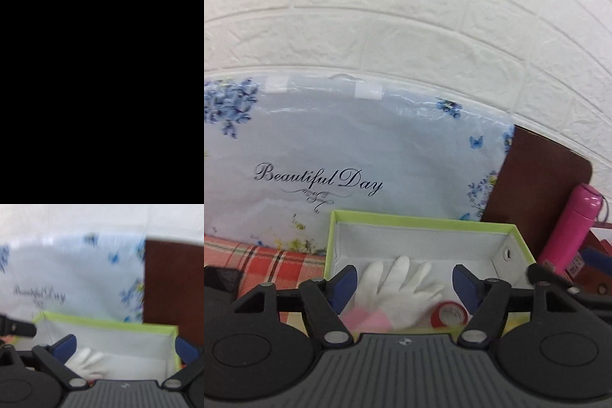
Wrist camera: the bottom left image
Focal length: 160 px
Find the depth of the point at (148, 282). 26.3 cm.
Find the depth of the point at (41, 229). 31.5 cm.
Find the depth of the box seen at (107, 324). 30.7 cm.
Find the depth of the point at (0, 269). 37.8 cm.
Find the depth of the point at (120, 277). 27.5 cm.
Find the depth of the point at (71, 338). 12.6 cm.
